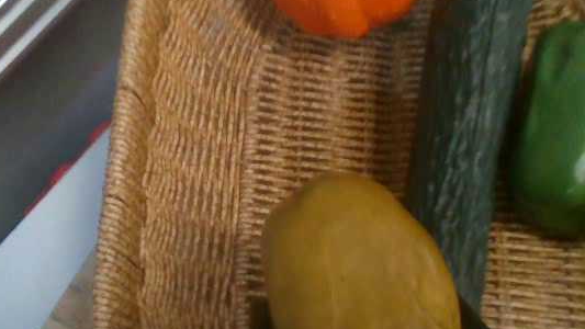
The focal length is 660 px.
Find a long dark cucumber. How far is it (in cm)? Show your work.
Location: (469, 123)
Edges: (417, 118), (503, 133)
Apparent span = √((503 − 417)² + (133 − 118)²) = 87 px
Real span ≈ 3.3 cm
Distance = focal length × real span / apparent span = 660 × 3.3 / 87 = 25.0 cm
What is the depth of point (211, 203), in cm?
30.4
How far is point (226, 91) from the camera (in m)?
0.323
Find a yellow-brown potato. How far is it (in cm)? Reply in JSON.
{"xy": [366, 308], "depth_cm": 15.0}
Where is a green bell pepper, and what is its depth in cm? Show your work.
Location: (551, 132)
Edges: (547, 30), (547, 233)
Apparent span = 233 − 30 = 203 px
Real span ≈ 8.4 cm
Distance = focal length × real span / apparent span = 660 × 8.4 / 203 = 27.3 cm
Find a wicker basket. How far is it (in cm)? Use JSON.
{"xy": [178, 199], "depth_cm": 30.2}
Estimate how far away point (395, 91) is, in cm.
31.7
